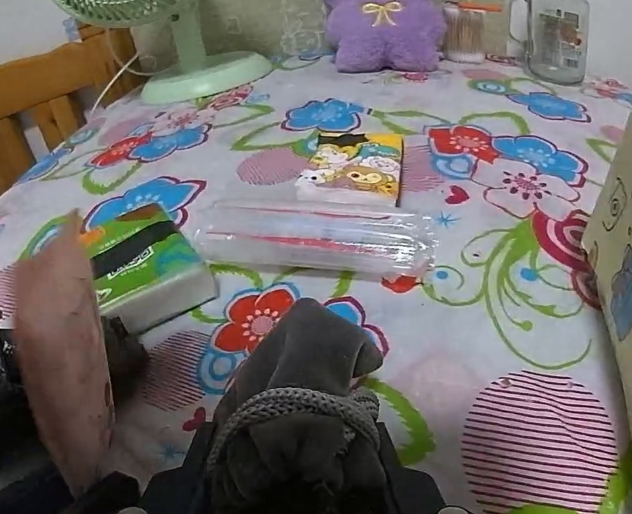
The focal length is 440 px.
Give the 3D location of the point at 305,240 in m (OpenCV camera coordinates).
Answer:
(-0.004, -0.007, 0.186)

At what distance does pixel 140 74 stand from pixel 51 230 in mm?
457

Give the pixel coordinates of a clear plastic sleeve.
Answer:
(316, 244)

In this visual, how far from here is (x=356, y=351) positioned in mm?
105

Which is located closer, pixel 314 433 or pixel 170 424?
pixel 314 433

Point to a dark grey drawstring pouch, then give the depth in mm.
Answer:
[302, 407], 87 mm

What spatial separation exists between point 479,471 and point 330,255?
0.346 ft

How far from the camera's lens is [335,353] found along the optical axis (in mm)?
102

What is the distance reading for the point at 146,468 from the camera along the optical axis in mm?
125

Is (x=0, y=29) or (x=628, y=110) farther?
(x=0, y=29)

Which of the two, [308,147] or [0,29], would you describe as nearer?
[308,147]

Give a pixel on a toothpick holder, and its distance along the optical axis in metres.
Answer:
(464,32), 0.472 metres

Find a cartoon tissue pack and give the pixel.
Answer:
(359, 170)

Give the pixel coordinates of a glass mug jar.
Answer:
[556,32]

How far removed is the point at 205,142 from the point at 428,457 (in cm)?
30.1

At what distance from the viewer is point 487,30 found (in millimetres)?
528

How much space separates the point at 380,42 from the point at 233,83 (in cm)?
17.3

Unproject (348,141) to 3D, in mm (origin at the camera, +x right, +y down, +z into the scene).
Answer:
(19, -68, 249)

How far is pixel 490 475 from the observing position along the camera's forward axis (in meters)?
0.113

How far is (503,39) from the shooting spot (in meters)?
0.532

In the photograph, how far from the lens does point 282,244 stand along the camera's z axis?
0.614 ft

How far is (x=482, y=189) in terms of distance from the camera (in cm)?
24.0
